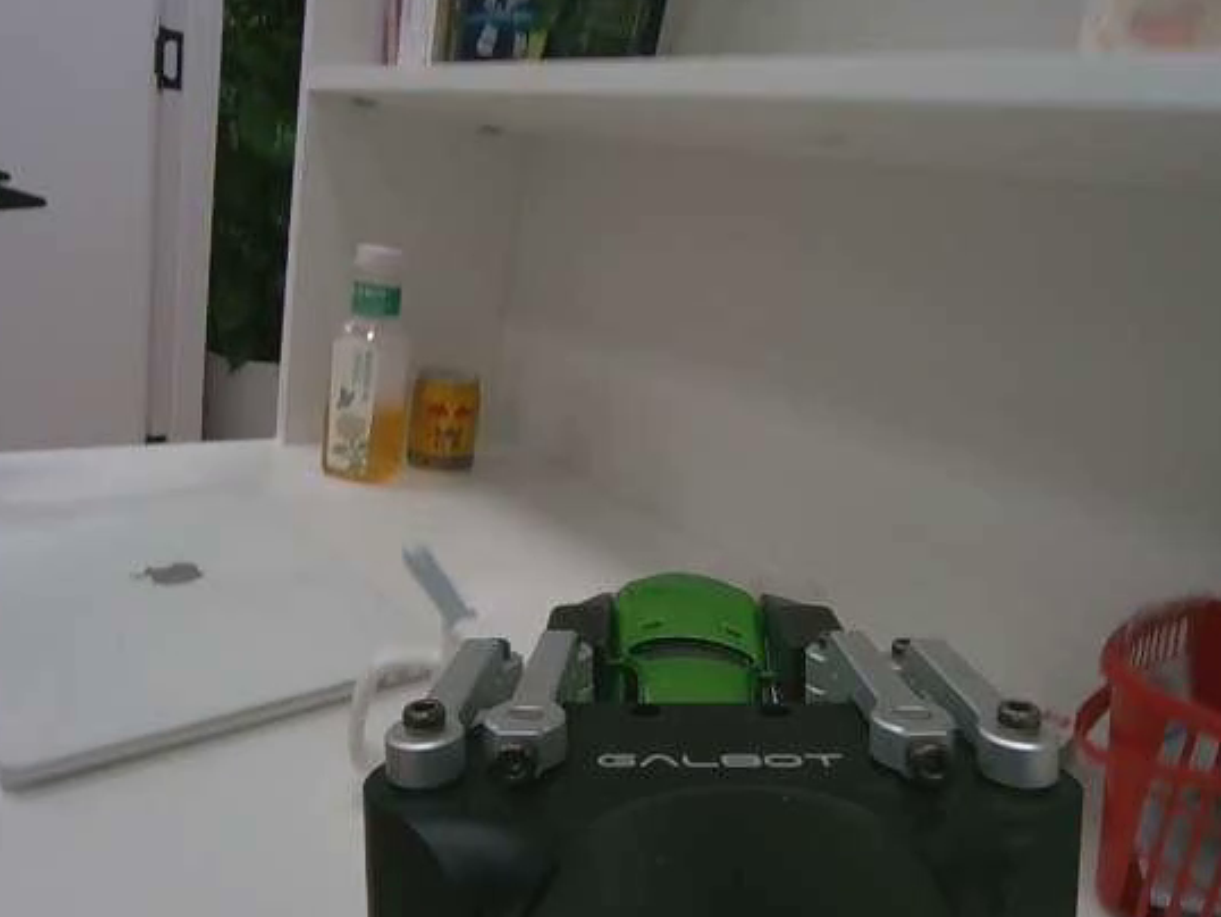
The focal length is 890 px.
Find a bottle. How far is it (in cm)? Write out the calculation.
Location: (366, 425)
Edge pixels: (362, 479), (372, 246)
Size in the image = sqrt((372 - 362)^2 + (479 - 246)^2) = 233 px
Actual size ≈ 20.2 cm
Distance = focal length * actual size / size in the image = 890 * 20.2 / 233 = 77.2 cm
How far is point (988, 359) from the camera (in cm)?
58.7
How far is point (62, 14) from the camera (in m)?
1.761
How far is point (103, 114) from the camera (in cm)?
184.9
